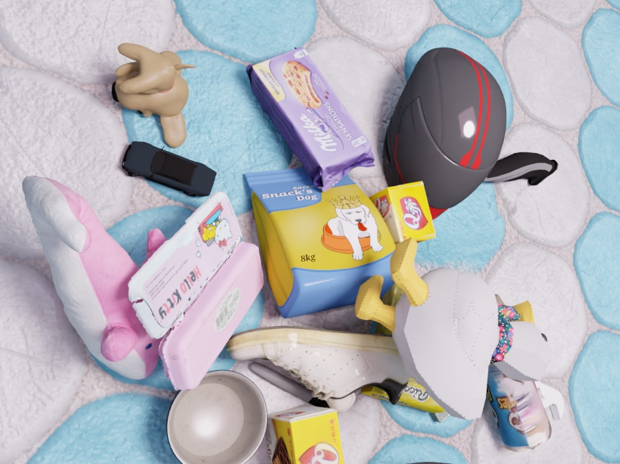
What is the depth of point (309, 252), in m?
0.81
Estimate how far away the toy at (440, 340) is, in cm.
77.4
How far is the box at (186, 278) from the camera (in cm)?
72.3
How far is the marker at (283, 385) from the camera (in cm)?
83.4
